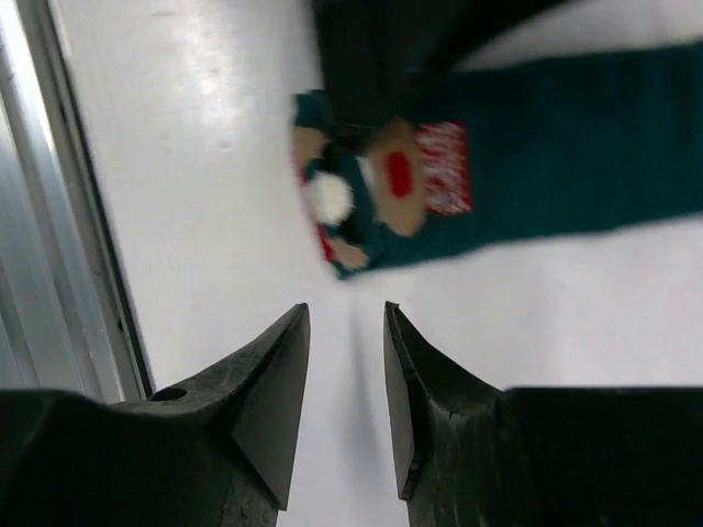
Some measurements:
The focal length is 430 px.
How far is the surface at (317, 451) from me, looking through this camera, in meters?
It's roughly 0.233 meters from the lens.

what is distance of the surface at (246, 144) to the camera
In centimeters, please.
20.4 centimeters from the camera.

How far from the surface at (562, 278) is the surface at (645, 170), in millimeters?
The distance is about 63 millimeters.

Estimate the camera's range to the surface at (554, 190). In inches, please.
Depth: 8.0 inches.

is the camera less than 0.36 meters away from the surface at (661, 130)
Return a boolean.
True

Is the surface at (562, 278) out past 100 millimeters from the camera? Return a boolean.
True

